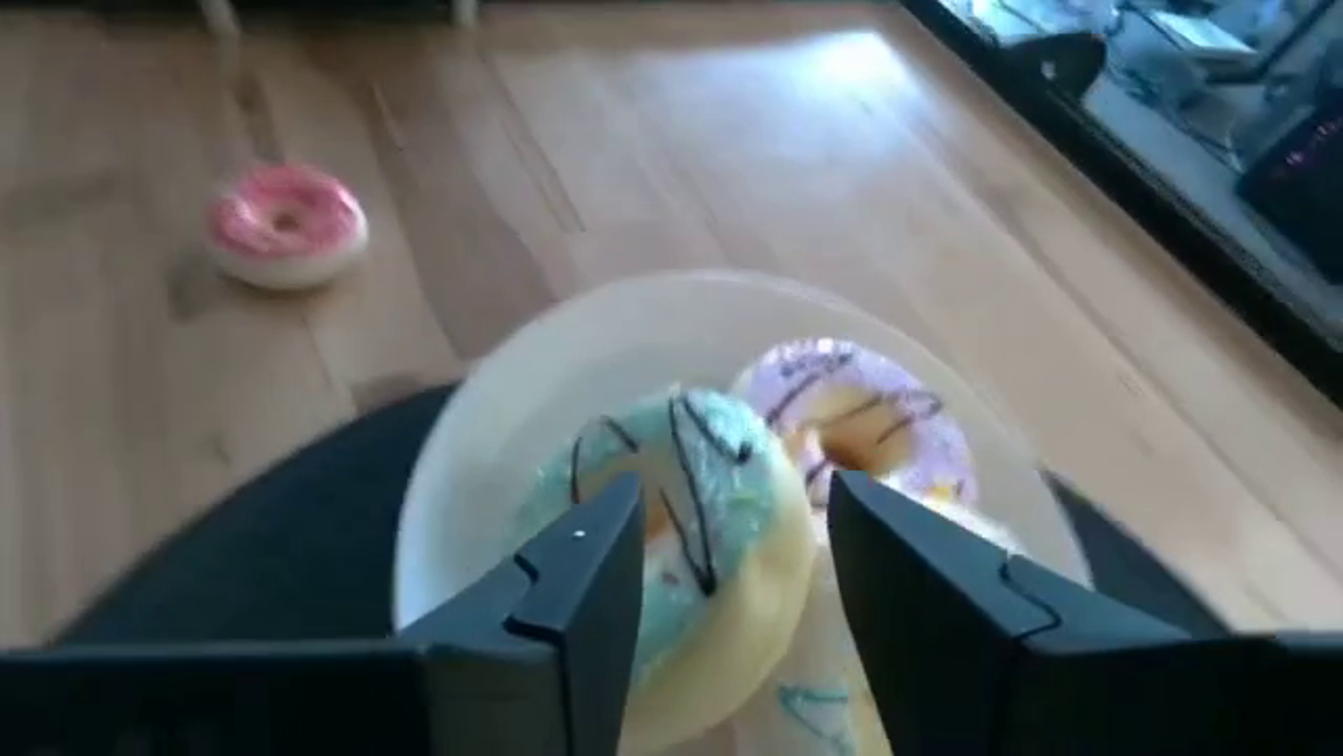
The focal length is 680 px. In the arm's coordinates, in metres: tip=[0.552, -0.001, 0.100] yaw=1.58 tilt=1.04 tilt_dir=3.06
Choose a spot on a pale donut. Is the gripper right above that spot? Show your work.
Pale donut: pixel (729, 547)
Spot straight below the gripper: (716, 563)
Gap right in the image ~ 0.002 m
Gap up in the image ~ 0.003 m
Image right, in the arm's axes = (cos(yaw), sin(yaw)) = (cos(1.58), sin(1.58)) = (-0.009, 1.000)
Image up, in the arm's axes = (-sin(yaw), cos(yaw)) = (-1.000, -0.009)
Move = gap right * image right + gap up * image up = 0.002 * (-0.009, 1.000) + 0.003 * (-1.000, -0.009) = (-0.003, 0.002) m
Target = tip + move = (0.552, -0.001) + (-0.003, 0.002) = (0.549, 0.001) m
Length of the move = sqrt((-0.003)**2 + 0.002**2) = 0.004 m
Lined up (within 0.02 m)? 0.004 < 0.02, so yes
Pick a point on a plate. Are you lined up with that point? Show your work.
Plate: pixel (664, 328)
Spot straight below the gripper: (716, 563)
Gap right in the image ~ -0.006 m
Gap up in the image ~ 0.108 m
Image right, in the arm's axes = (cos(yaw), sin(yaw)) = (cos(1.58), sin(1.58)) = (-0.009, 1.000)
Image up, in the arm's axes = (-sin(yaw), cos(yaw)) = (-1.000, -0.009)
Move = gap right * image right + gap up * image up = -0.006 * (-0.009, 1.000) + 0.108 * (-1.000, -0.009) = (-0.108, -0.007) m
Target = tip + move = (0.552, -0.001) + (-0.108, -0.007) = (0.444, -0.008) m
Length of the move = sqrt((-0.108)**2 + (-0.007)**2) = 0.108 m
Lined up (within 0.02 m)? 0.108 >= 0.02, so no
